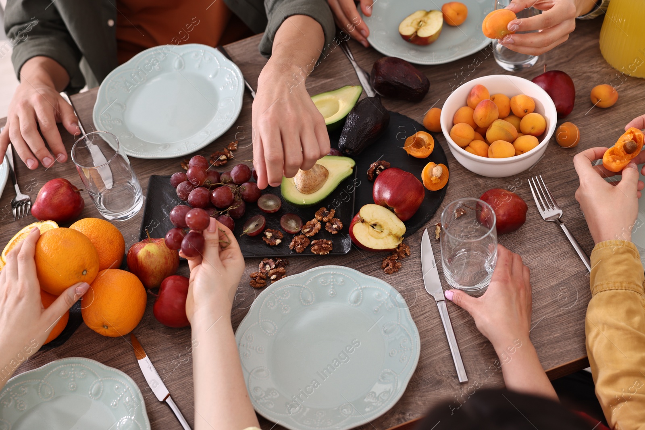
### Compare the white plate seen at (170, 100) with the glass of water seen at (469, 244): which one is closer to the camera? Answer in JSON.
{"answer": "glass of water"}

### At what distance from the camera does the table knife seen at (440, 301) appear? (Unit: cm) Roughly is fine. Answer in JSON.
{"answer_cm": 71}

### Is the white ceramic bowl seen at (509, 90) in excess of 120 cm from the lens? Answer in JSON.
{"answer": false}

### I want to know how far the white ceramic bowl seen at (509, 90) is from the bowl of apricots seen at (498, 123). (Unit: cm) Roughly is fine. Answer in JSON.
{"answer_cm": 7}

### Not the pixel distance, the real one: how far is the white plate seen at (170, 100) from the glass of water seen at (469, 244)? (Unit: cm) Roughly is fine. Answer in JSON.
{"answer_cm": 54}

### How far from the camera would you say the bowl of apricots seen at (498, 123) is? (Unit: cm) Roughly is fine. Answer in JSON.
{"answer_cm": 78}

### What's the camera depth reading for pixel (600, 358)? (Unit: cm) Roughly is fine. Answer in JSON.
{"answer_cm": 65}

